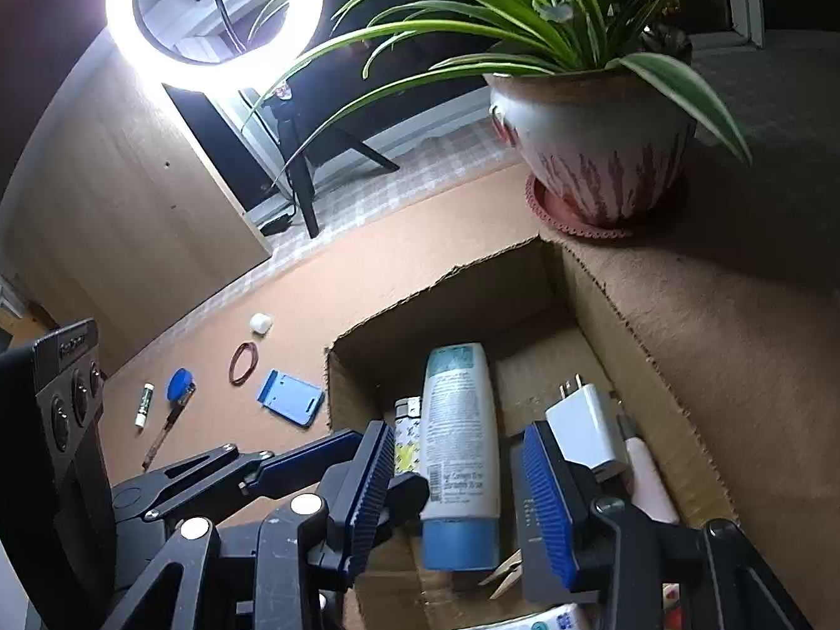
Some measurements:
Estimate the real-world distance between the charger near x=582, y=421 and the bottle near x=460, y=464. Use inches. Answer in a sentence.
As the crow flies, the charger near x=582, y=421 to the bottle near x=460, y=464 is 3 inches.
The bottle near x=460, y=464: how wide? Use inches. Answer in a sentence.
The real width of the bottle near x=460, y=464 is roughly 2 inches.
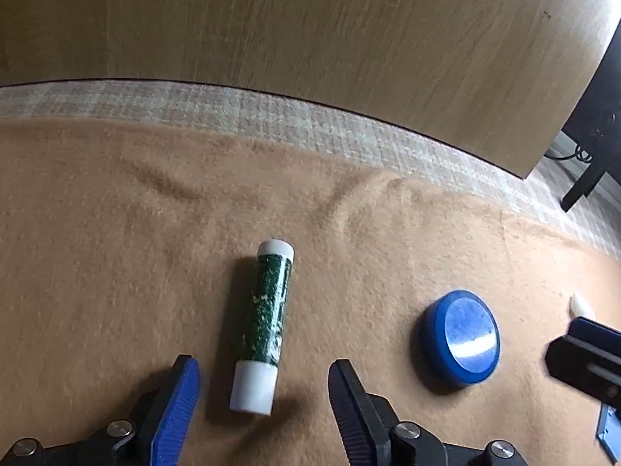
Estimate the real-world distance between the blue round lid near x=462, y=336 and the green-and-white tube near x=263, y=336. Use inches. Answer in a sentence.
As the crow flies, the blue round lid near x=462, y=336 to the green-and-white tube near x=263, y=336 is 4 inches.
